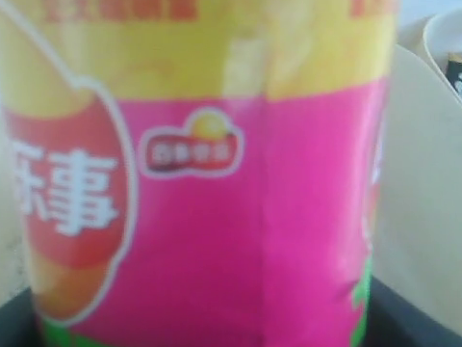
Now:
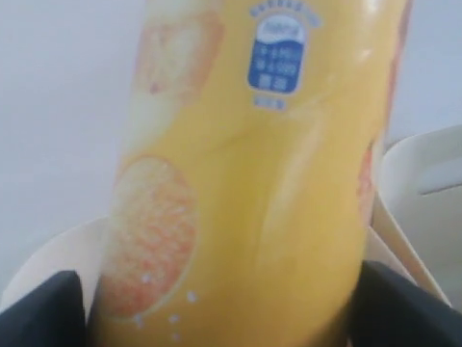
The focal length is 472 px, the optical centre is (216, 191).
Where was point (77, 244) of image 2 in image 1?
out of view
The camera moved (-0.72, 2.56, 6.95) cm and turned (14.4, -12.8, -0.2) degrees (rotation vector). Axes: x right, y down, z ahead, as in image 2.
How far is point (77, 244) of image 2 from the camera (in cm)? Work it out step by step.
Same point in image 1: out of view, so can't triangulate
Depth ~ 27.0 cm
